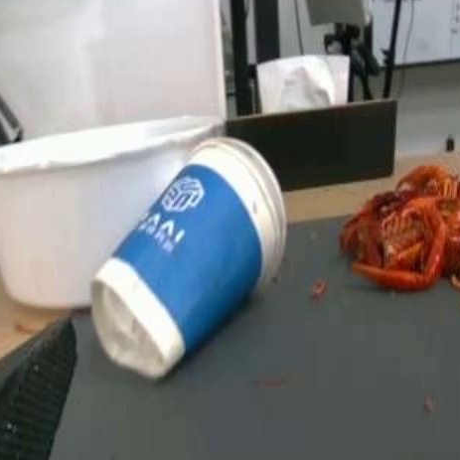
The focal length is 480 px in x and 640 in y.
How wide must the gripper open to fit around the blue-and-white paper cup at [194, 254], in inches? I'd put it at 3.2 inches.
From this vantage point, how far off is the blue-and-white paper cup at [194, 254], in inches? Looks like 11.6 inches.
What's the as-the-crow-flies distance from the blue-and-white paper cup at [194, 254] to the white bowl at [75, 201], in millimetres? 103 millimetres
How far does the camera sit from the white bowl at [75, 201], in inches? Roughly 13.4 inches from the viewpoint.
